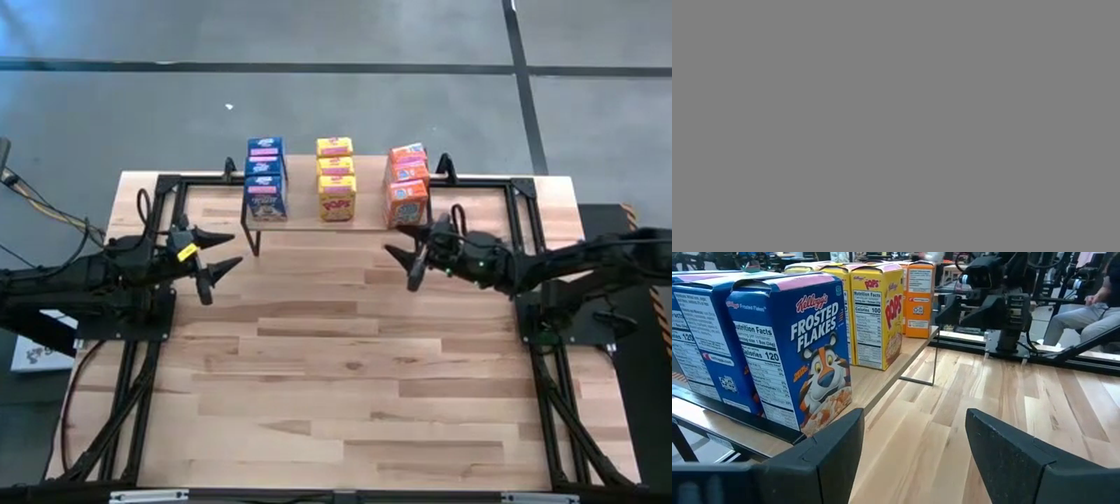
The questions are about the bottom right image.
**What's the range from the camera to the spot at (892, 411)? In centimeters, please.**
46.6 cm

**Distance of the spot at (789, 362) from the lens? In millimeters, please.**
153 mm

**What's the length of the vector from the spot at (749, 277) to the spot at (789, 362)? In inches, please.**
2.8 in

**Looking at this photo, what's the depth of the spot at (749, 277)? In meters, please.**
0.160 m

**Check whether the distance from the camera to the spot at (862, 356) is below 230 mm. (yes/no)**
no

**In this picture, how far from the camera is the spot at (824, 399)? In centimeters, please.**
19.5 cm

